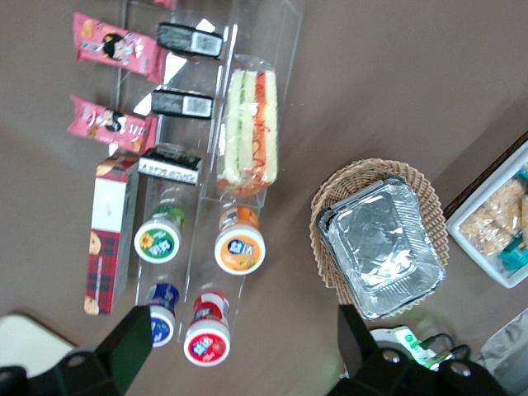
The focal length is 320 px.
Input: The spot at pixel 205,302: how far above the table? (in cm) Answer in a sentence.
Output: It's 17.1 cm up.
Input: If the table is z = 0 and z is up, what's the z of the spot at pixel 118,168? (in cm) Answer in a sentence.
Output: Its height is 10.8 cm.
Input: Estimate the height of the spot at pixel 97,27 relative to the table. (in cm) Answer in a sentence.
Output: It's 6.9 cm up.
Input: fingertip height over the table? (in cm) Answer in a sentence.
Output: The drop is 40.7 cm.
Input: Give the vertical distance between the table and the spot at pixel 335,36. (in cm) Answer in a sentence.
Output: It's 0.0 cm up.
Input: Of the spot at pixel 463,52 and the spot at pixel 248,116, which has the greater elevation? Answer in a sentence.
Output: It's the spot at pixel 248,116.
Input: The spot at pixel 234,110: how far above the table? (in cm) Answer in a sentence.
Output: It's 19.9 cm up.
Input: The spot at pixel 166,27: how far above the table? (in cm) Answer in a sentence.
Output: Its height is 14.5 cm.
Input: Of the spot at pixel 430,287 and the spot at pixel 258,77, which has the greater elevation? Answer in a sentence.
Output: It's the spot at pixel 258,77.
